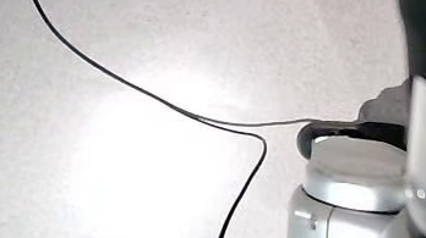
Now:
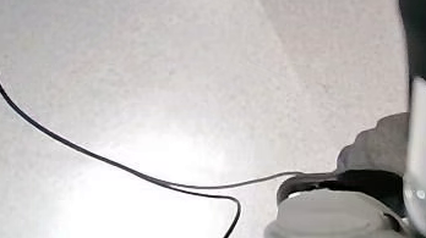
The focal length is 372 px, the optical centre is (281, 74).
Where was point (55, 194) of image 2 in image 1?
[93, 117]
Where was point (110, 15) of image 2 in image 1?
out of view
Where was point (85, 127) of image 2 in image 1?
[121, 59]
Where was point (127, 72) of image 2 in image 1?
[162, 10]
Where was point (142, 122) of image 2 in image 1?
[175, 59]
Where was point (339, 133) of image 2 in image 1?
[363, 87]
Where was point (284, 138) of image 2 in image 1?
[308, 86]
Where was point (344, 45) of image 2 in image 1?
[377, 1]
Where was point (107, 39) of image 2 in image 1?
out of view
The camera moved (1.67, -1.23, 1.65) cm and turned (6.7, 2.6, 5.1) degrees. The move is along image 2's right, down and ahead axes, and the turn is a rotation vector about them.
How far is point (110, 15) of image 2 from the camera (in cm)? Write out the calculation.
In image 1: out of view, so can't triangulate
Depth ≈ 64.0 cm
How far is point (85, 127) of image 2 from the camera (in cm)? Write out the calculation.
In image 1: (121, 59)
Lens distortion: small
Corrected for the turn = (121, 59) rotated by (-6.7, -2.6, -5.1) degrees = (101, 118)
Shift in x = 101 - 85 = 16 px
Pixels from centre = 101 - 281 = -180 px
Depth = (focal length × move right - pixels from centre × move ahead) / shift = (372 × 1.67 - (-180) × 1.65) / 16 = (621.24 - (-297)) / 16 = 918.24 / 16 = 57.4 cm
